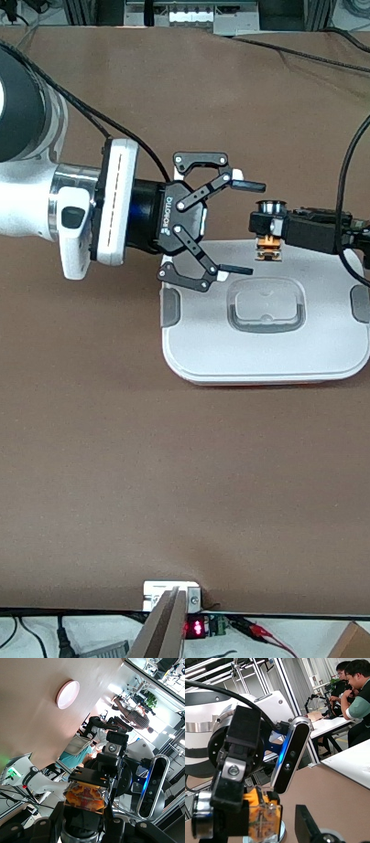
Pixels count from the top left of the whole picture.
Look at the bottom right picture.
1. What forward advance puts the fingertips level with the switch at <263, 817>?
approximately 1.2 in
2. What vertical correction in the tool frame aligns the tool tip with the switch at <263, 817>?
down 1.0 in
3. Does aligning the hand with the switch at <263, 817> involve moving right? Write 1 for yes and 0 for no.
1
